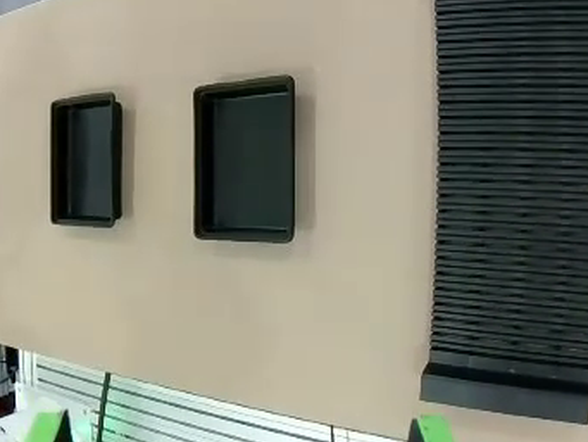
Say whether the spot at x=218, y=47 is located less than 1000 millimeters from the camera that shot this. yes
Say whether the spot at x=352, y=325 is located less than 2000 millimeters from the camera that shot this. yes
Say whether the spot at x=381, y=64 is located less than 1000 millimeters from the camera that shot this. yes
Say whether the spot at x=68, y=349 is located less than 400 millimeters from the camera that shot this. no
Say whether the spot at x=190, y=249 is located less than 2000 millimeters from the camera that shot this. yes
Say whether the spot at x=338, y=334 is located less than 1200 millimeters from the camera that shot this. yes
The spot at x=352, y=325 to the spot at x=19, y=75, how far? roughly 699 millimeters
What's the range from the camera to the spot at x=19, y=75? roughly 959 millimeters
